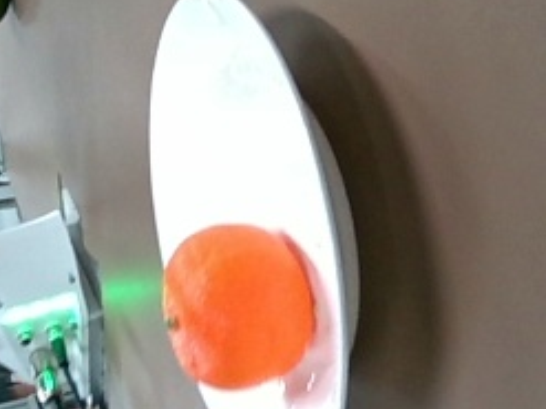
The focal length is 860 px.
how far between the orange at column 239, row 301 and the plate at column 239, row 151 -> ~8.1 centimetres
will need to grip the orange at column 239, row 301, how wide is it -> ~6.3 centimetres
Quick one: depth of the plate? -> ~39.8 centimetres
